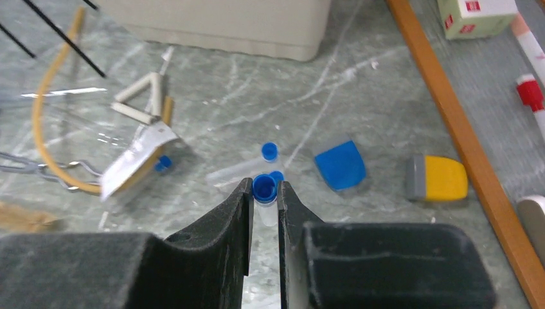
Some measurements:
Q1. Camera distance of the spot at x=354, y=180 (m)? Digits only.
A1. 0.277

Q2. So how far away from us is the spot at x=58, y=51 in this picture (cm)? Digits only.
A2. 37.7

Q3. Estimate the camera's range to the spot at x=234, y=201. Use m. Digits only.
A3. 0.112

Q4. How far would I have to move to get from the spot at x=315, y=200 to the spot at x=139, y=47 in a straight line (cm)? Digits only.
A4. 30.3

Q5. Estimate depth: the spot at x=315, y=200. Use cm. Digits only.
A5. 29.1

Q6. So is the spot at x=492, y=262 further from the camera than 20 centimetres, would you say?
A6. Yep

